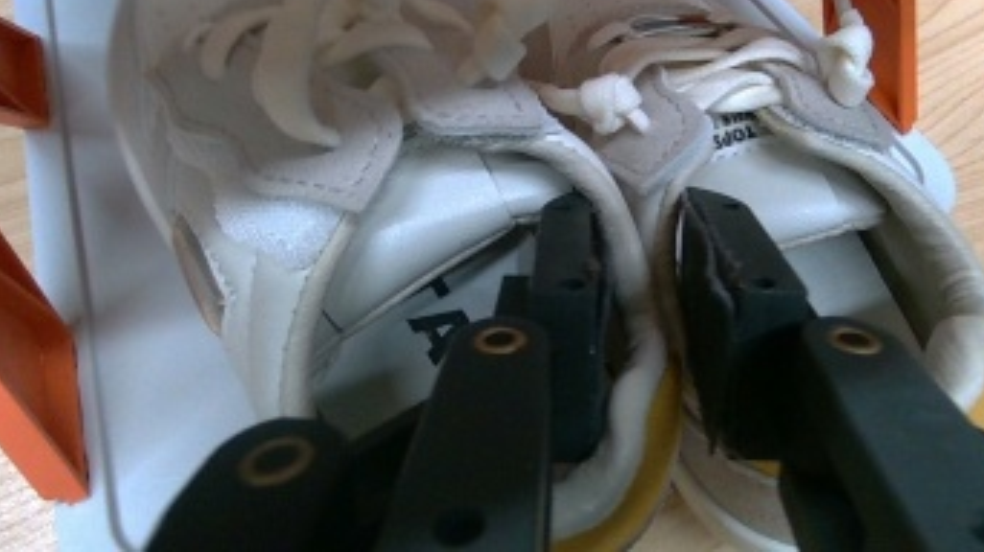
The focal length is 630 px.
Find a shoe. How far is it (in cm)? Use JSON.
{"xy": [352, 159], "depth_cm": 8.8}
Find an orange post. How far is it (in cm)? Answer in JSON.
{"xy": [24, 409], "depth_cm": 11.6}
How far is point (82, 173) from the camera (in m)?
0.174
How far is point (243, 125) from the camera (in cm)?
9.2
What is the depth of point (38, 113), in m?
0.177
